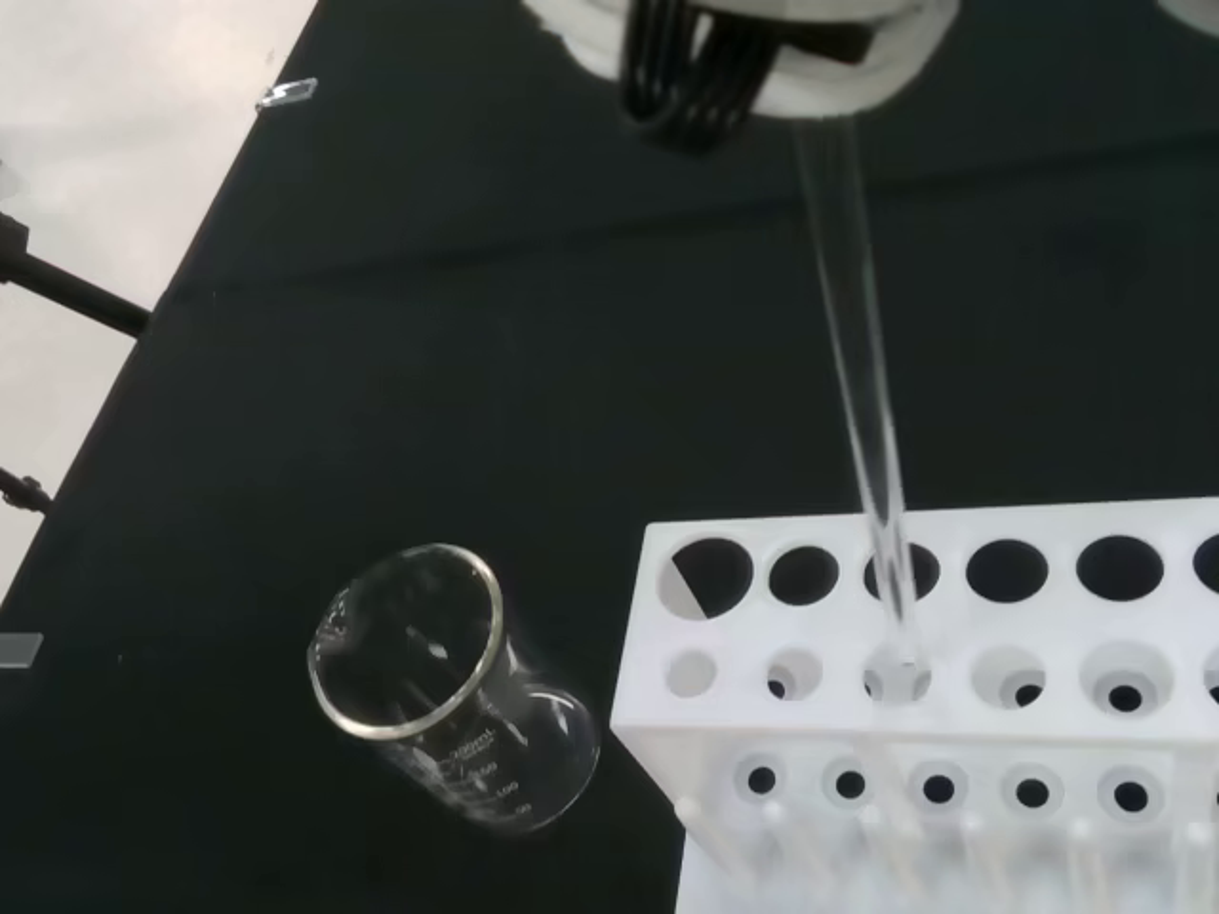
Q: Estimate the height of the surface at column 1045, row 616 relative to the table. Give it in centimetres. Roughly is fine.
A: It's 9 cm up.
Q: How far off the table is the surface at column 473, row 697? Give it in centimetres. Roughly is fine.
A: Its height is 9 cm.
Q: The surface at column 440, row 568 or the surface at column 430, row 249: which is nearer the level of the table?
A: The surface at column 430, row 249 is lower.
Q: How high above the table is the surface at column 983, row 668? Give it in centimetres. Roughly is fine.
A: It's 9 cm up.
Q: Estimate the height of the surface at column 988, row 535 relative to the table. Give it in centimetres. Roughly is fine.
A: It's 9 cm up.
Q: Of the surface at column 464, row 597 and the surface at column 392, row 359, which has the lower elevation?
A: It's the surface at column 392, row 359.
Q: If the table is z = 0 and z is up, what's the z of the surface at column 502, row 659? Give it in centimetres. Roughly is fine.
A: Its height is 9 cm.
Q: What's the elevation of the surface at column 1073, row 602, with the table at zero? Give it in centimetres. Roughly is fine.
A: Its height is 9 cm.
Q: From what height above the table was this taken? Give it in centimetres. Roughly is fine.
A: It's 39 cm up.
